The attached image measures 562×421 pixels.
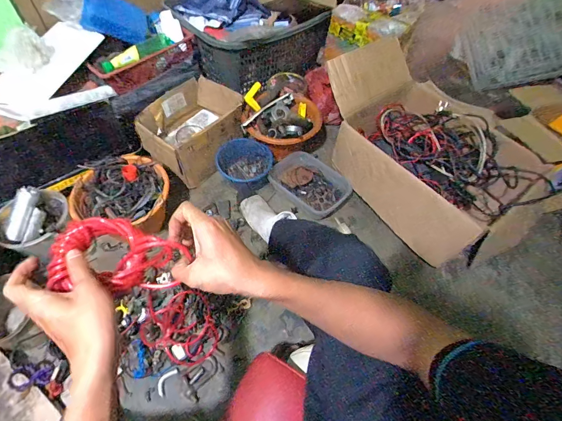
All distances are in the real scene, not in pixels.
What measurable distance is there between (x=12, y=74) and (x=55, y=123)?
19.4 centimetres

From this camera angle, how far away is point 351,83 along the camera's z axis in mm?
940

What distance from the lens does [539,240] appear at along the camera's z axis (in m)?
0.779

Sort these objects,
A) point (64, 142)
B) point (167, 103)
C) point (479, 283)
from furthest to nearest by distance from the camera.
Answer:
point (167, 103) > point (479, 283) > point (64, 142)

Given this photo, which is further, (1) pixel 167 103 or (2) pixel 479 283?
(1) pixel 167 103

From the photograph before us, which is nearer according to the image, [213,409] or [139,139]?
[213,409]

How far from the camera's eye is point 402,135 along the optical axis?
102.6cm

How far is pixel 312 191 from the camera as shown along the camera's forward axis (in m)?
1.039

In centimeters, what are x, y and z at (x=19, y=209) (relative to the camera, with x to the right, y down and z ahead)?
(-66.0, -0.3, 78.0)

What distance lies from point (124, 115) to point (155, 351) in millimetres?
667

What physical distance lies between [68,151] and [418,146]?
3.310ft

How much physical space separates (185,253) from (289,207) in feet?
2.113

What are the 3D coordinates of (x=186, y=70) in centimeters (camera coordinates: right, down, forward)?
(-31.8, -47.4, 103.1)

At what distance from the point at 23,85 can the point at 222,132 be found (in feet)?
1.794

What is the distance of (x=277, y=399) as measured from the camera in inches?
22.25

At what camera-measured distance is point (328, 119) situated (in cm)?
122.7

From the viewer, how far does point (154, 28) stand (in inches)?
40.42

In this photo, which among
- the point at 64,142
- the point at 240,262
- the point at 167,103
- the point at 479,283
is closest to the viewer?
the point at 240,262

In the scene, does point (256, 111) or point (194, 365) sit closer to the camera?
point (194, 365)

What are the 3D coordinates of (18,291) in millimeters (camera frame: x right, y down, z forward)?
(-271, 83, 323)

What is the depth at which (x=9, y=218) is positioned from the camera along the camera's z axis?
768 mm

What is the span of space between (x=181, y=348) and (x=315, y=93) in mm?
992

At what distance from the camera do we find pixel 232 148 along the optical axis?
107.0 centimetres
